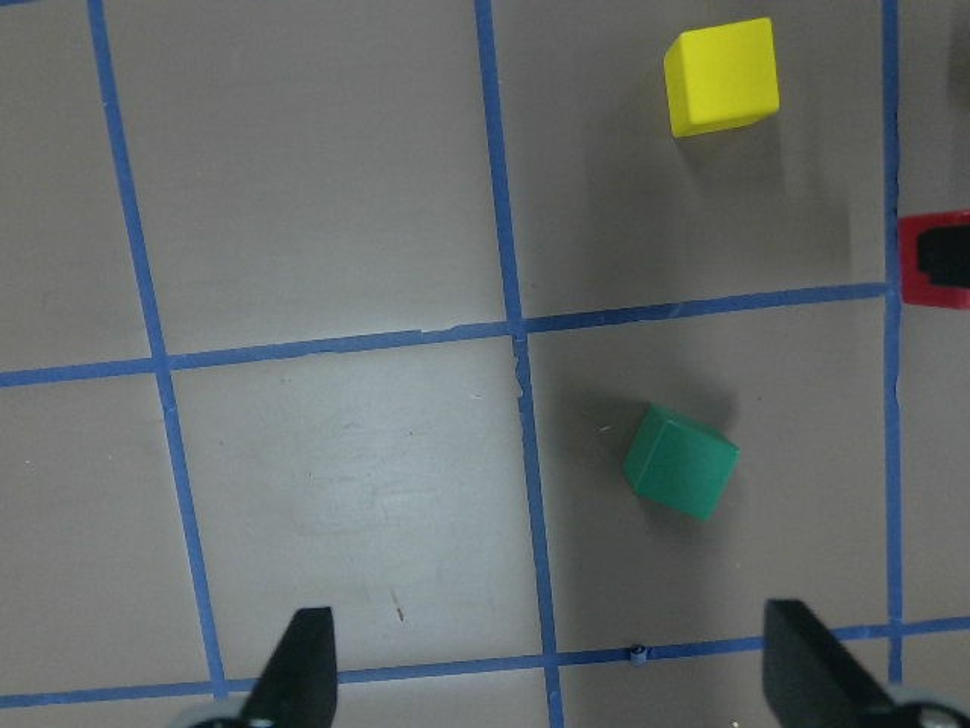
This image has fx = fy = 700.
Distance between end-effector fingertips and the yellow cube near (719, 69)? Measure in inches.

13 in from the fingertips.

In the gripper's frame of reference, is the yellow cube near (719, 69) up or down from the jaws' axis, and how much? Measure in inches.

Go 8 in up.

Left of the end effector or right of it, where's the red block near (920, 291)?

Should be right.

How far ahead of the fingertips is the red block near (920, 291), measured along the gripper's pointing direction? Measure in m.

Roughly 0.27 m.

